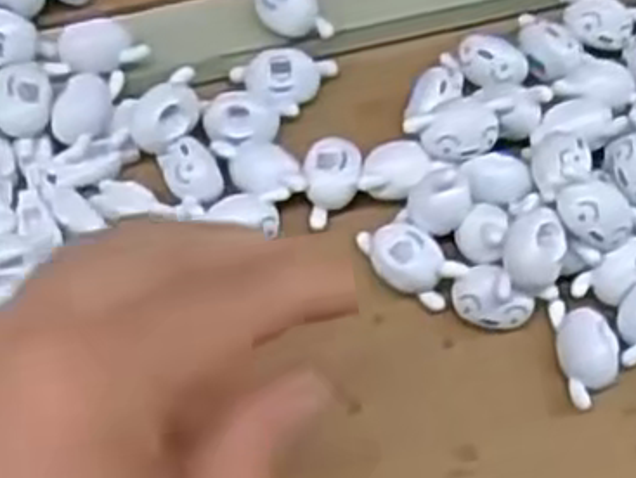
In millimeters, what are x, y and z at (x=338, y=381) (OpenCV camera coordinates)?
(6, 43, 328)

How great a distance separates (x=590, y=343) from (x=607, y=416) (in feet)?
0.070

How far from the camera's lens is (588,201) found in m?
0.312

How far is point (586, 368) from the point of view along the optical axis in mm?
310

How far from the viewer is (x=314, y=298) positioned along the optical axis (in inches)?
9.36

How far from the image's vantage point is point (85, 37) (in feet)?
1.205

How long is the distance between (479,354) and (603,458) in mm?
47

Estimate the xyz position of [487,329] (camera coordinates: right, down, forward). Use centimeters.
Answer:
(5.0, 2.7, 32.7)

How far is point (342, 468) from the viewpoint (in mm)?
313

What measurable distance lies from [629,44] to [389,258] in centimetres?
11.5

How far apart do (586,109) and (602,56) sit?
3.1cm

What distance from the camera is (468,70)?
1.213ft

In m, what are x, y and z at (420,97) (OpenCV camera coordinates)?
(0.033, -0.044, 0.356)

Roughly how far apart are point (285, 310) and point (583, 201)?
0.118m

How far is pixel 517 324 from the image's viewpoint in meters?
0.322

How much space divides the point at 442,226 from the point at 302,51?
8.0 cm

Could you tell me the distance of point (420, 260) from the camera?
32.9 centimetres

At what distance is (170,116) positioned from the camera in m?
0.355
